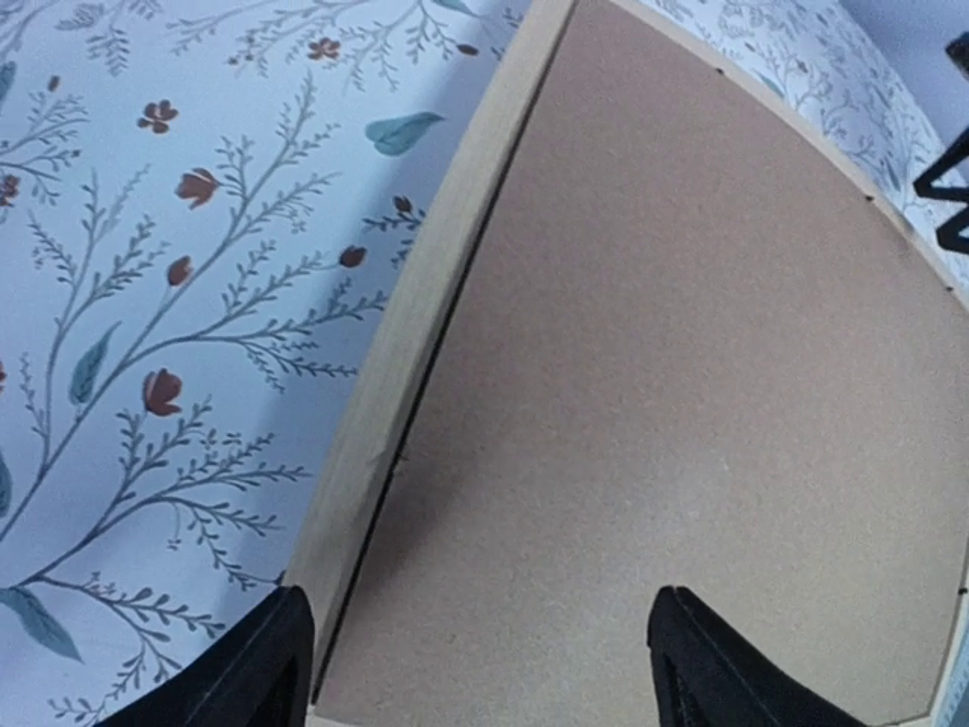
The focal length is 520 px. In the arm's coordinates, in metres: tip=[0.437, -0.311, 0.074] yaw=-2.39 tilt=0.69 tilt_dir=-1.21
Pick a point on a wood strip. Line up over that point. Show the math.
Wood strip: at (344, 503)
Going straight down, the gripper lands at: (422, 558)
Error right in the picture ≈ -0.024 m
Error up in the picture ≈ 0.017 m
Picture right, in the arm's axes = (cos(yaw), sin(yaw)) = (cos(-2.39), sin(-2.39)) = (-0.731, -0.683)
Picture up, in the arm's axes = (-sin(yaw), cos(yaw)) = (0.683, -0.731)
Move = error right * picture right + error up * picture up = -0.024 * (-0.731, -0.683) + 0.017 * (0.683, -0.731) = (0.029, 0.004) m
Goal = tip + move = (0.437, -0.311) + (0.029, 0.004) = (0.466, -0.307) m
Length of the move = sqrt(0.029^2 + 0.004^2) = 0.029 m
Lined up before moving (within 0.02 m)? 0.029 >= 0.02, so no
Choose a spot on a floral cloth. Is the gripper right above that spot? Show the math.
Floral cloth: at (223, 167)
Going straight down, the gripper lands at: (422, 558)
Error right in the picture ≈ -0.076 m
Error up in the picture ≈ 0.133 m
Picture right, in the arm's axes = (cos(yaw), sin(yaw)) = (cos(-2.39), sin(-2.39)) = (-0.731, -0.683)
Picture up, in the arm's axes = (-sin(yaw), cos(yaw)) = (0.683, -0.731)
Move = error right * picture right + error up * picture up = -0.076 * (-0.731, -0.683) + 0.133 * (0.683, -0.731) = (0.146, -0.045) m
Goal = tip + move = (0.437, -0.311) + (0.146, -0.045) = (0.583, -0.356) m
Length of the move = sqrt(0.146^2 + (-0.045)^2) = 0.153 m
Lined up (within 0.02 m)? 0.153 >= 0.02, so no
